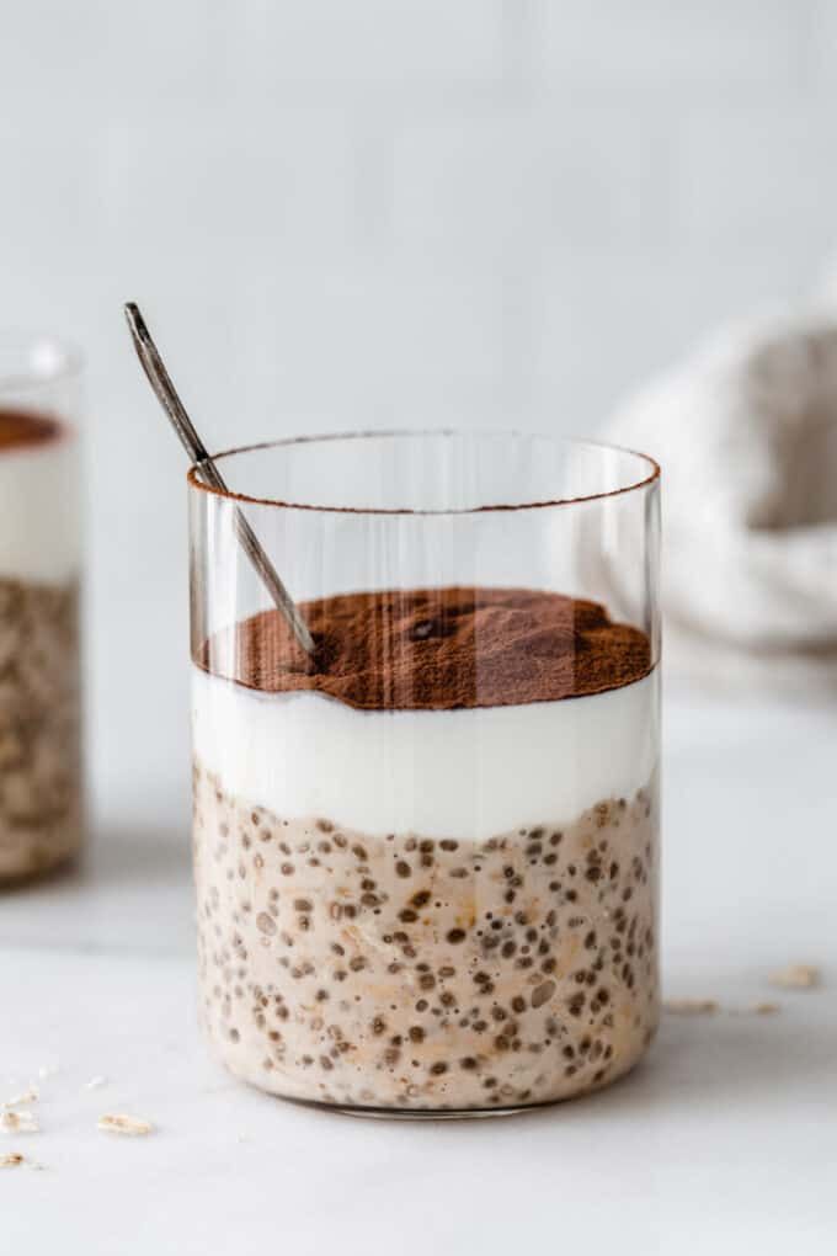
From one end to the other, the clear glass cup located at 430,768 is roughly 11.3 cm.
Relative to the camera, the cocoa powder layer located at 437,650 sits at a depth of 51.0 cm.
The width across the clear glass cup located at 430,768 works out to 7.7 cm.
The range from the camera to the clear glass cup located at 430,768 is 51.3 cm.
